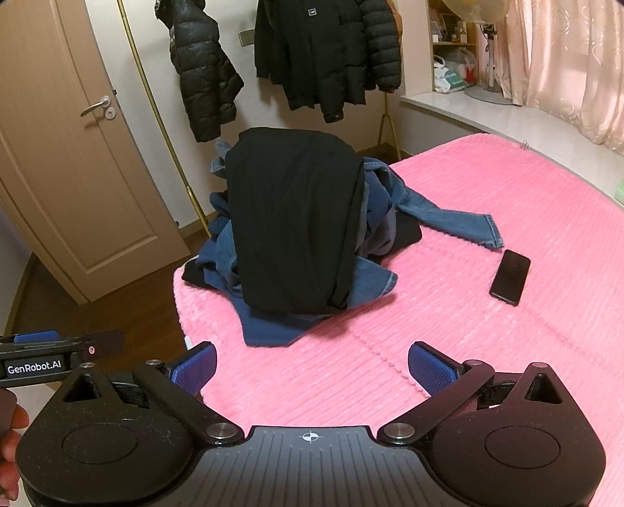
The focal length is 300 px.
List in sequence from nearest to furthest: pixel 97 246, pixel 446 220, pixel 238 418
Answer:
pixel 238 418, pixel 446 220, pixel 97 246

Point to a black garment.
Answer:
[294,226]

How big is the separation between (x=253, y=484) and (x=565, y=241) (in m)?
0.99

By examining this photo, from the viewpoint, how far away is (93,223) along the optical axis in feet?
4.36

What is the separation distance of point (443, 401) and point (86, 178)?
5.558 feet

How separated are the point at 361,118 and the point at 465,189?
119.6 centimetres

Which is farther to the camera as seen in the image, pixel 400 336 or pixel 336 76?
pixel 336 76

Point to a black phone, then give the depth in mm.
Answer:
[510,276], 616 mm

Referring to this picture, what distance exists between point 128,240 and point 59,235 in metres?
0.45

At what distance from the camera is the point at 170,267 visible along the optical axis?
5.348 feet

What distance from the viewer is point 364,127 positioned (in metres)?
1.90

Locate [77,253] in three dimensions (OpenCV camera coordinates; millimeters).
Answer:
(-1355, -27, 1366)

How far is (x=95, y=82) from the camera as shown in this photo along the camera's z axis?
0.97 meters

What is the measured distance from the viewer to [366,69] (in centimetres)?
104.0

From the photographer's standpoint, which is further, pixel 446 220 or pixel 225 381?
pixel 446 220

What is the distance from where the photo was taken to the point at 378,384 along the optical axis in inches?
18.71

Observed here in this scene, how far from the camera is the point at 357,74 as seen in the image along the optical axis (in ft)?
3.38

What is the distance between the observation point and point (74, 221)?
1.27m

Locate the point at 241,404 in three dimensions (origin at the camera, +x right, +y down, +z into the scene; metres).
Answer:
(-0.124, 0.262, 0.470)
